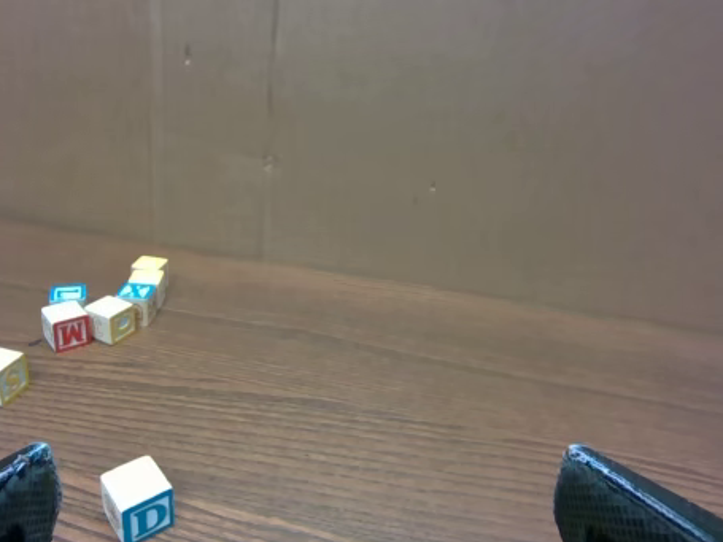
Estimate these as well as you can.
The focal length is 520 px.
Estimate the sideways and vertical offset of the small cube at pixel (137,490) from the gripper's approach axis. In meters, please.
0.091 metres left, then 0.146 metres down
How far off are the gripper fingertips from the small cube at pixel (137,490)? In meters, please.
0.218 metres
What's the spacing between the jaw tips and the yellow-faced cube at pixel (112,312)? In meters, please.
0.387 metres
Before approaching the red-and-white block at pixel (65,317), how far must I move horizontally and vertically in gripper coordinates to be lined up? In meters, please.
0.202 metres left, then 0.133 metres down
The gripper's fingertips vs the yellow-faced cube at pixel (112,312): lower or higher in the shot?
lower
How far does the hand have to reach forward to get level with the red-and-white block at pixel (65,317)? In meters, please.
0.308 metres
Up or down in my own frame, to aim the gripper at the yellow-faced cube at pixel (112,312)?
down
